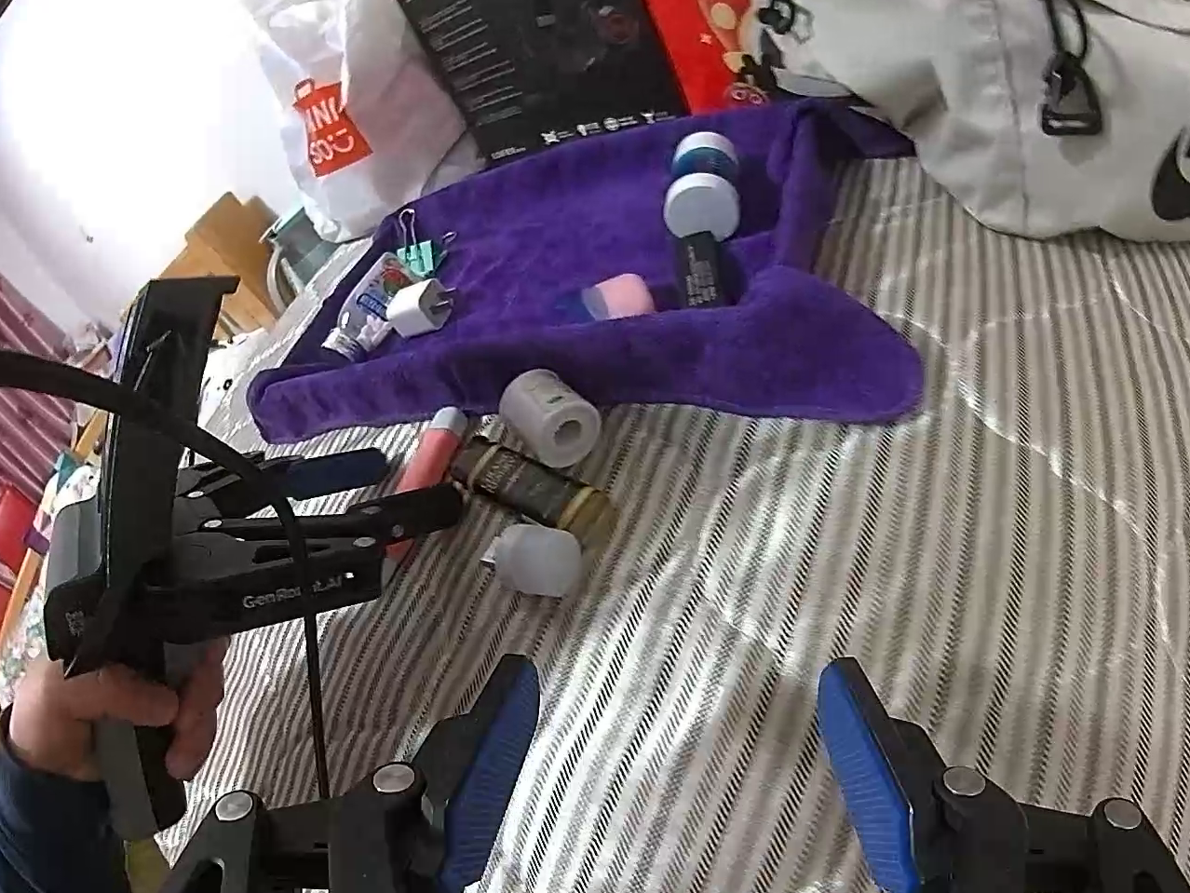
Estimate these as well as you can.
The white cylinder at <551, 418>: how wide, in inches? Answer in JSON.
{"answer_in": 1.0}
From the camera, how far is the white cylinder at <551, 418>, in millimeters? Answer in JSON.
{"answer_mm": 200}
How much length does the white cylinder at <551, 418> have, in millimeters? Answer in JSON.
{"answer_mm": 41}
